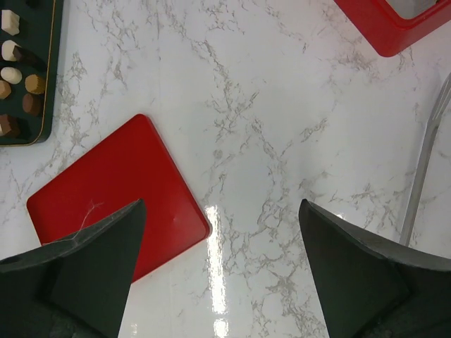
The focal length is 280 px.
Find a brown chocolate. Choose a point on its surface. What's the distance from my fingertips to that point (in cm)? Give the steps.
Where the fingertips would meet: pixel (220, 208), depth: about 14.9 cm
Brown chocolate: pixel (32, 102), depth: about 44.2 cm
Ahead = object depth - fingertip depth = 44.2 - 14.9 = 29.3 cm
Right of the fingertips: about -31.0 cm
Down from the fingertips: about -13.0 cm
Straight-line distance = sqrt(ahead^2 + right^2 + down^2) = sqrt(29.3^2 + (-31.0)^2 + (-13.0)^2) = 44.6 cm
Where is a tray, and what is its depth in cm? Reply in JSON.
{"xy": [38, 36], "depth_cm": 47.7}
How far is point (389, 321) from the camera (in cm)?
7.0
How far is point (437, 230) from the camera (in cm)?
28.5
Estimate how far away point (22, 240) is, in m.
0.441
